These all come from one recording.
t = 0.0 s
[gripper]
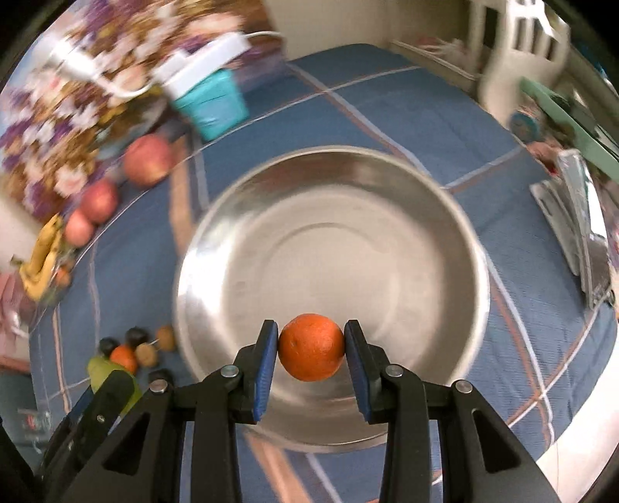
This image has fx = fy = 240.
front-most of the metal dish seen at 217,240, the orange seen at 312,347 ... The orange.
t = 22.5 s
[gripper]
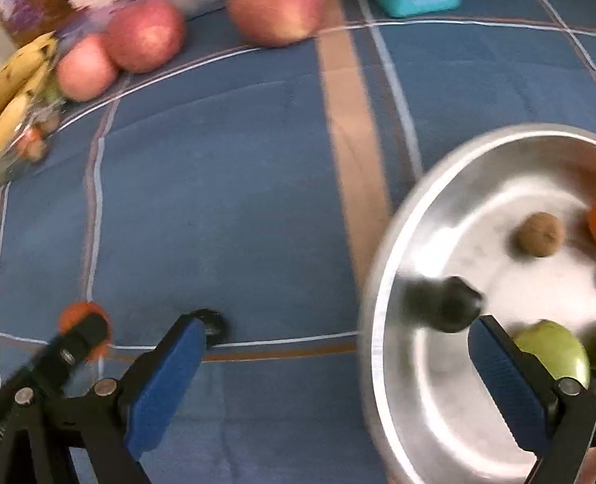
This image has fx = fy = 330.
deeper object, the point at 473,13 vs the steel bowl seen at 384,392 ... The point at 473,13.
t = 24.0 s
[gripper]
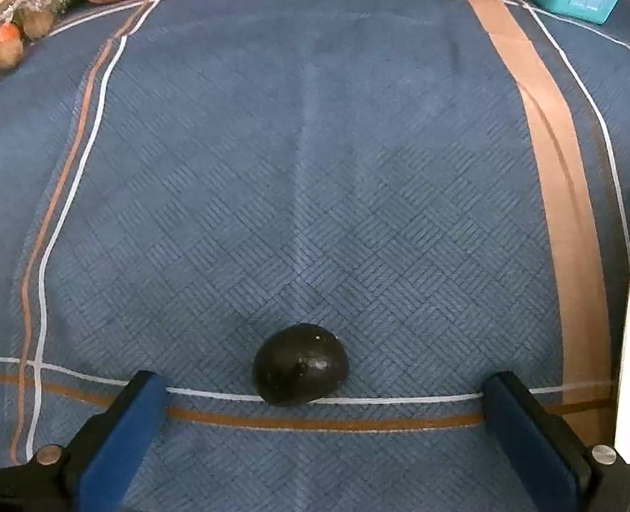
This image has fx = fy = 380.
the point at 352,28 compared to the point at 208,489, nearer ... The point at 208,489.
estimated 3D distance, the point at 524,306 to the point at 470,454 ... 50mm.
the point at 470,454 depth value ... 92mm.
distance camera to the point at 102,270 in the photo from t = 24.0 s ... 117mm.
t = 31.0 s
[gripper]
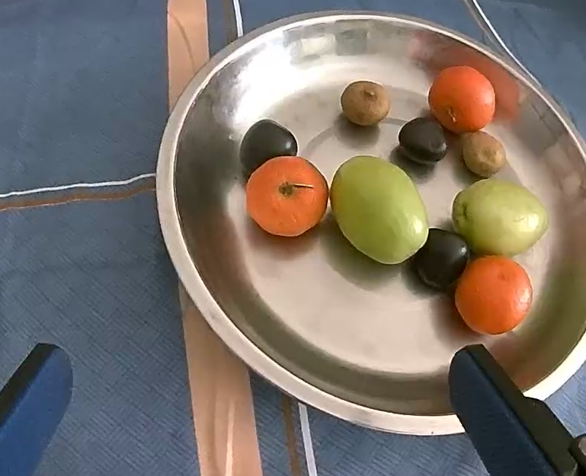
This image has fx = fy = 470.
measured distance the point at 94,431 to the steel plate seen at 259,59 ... 197mm.
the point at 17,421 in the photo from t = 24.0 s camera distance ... 97mm.
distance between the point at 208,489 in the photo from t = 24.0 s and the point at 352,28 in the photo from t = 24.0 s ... 192mm.
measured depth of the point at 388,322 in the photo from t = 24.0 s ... 108mm.
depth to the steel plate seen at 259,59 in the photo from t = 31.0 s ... 235mm.
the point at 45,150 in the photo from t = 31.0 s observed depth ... 223mm.
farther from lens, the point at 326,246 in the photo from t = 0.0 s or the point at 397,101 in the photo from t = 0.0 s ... The point at 397,101 in the photo from t = 0.0 s.
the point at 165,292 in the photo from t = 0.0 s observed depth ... 210mm.
